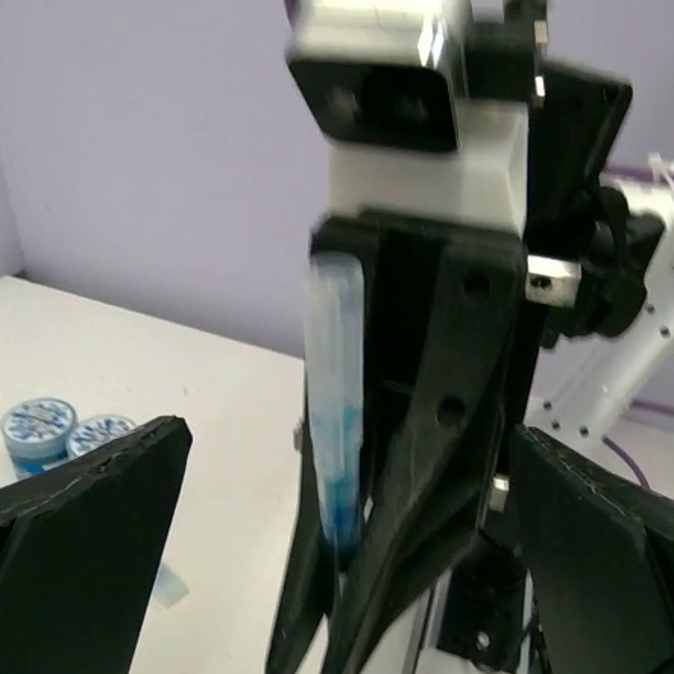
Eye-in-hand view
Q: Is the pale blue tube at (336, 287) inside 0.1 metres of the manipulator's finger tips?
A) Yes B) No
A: A)
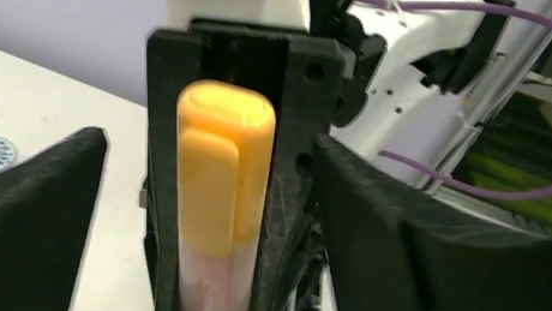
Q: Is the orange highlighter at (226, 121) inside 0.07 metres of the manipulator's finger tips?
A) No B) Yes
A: B)
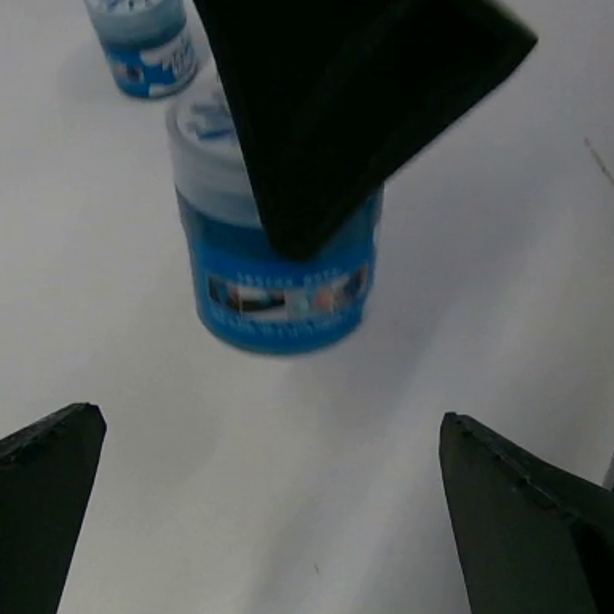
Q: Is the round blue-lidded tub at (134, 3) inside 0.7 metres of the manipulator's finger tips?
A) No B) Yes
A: B)
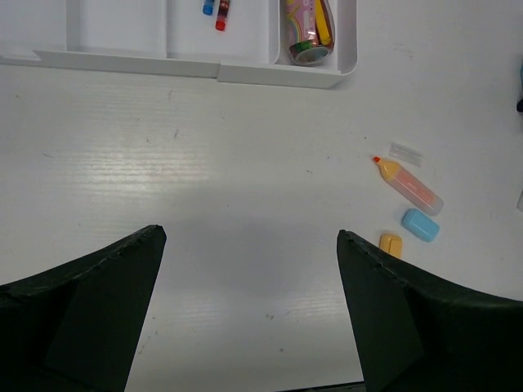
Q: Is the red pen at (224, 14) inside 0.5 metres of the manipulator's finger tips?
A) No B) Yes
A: B)
